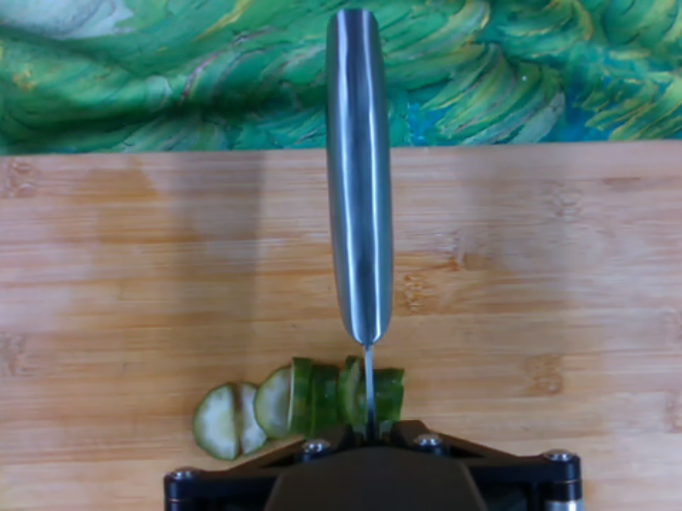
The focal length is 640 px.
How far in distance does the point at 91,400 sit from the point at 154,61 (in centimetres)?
15.5

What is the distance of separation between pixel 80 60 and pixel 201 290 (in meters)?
0.112

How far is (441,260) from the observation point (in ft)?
0.963

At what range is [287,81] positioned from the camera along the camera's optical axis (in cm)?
28.9

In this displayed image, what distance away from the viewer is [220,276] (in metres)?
0.297

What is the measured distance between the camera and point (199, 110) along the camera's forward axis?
0.983 ft

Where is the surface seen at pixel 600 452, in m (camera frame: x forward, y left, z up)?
(0.293, -0.121, -0.092)

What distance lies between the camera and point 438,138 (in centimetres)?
30.8

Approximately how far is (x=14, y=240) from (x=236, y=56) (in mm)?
130

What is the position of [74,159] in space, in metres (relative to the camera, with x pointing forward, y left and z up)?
(0.298, 0.119, 0.043)

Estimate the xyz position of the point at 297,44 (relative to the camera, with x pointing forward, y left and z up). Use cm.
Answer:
(28.5, 1.9, 9.2)

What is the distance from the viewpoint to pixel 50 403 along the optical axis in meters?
0.300

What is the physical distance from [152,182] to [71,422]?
115 millimetres

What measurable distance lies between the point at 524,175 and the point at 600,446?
131 millimetres

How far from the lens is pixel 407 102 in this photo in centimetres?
30.6

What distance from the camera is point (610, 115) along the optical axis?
30.0 cm

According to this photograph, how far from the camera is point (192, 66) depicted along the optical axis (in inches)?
11.24

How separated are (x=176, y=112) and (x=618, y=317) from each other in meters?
0.224
